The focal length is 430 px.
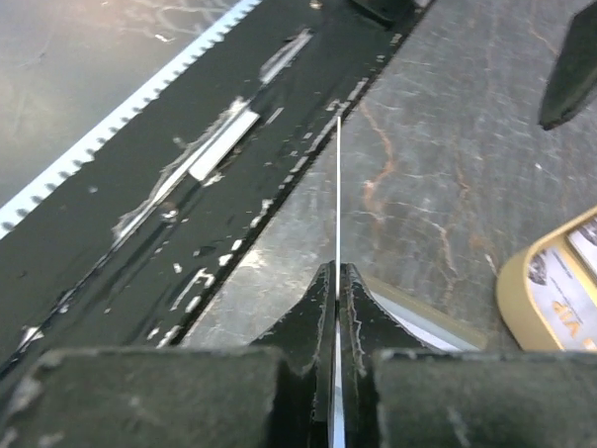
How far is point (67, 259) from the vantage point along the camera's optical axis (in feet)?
0.86

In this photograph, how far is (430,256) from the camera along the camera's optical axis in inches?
11.91

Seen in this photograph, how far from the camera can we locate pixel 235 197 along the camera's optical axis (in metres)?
0.30

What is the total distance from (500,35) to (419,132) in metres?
0.17

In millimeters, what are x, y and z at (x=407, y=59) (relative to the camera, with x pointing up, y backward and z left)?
(149, -377, -99)

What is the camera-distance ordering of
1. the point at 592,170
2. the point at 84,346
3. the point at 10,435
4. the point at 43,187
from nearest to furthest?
1. the point at 10,435
2. the point at 84,346
3. the point at 43,187
4. the point at 592,170

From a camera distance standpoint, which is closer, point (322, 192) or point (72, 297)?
point (72, 297)

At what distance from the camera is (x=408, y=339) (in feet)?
0.26

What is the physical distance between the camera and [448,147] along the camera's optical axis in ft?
1.13

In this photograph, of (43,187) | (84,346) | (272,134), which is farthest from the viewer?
(272,134)

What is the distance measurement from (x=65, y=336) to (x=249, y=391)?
0.25 metres

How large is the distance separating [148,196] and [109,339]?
0.09 meters

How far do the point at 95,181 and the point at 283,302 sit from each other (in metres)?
0.14

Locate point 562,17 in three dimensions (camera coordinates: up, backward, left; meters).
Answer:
(0.231, -0.444, -0.295)

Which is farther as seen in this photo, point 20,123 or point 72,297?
point 20,123

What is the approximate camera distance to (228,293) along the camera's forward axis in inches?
10.71

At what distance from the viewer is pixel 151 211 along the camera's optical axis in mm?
284

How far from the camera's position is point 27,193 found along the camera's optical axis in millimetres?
276

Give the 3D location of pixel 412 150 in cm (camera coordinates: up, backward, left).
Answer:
(5.9, -33.8, -9.3)

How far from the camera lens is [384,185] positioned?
321 mm

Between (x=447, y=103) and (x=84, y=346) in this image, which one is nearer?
(x=84, y=346)

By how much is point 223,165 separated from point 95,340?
134 millimetres

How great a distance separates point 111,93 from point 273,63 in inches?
4.77
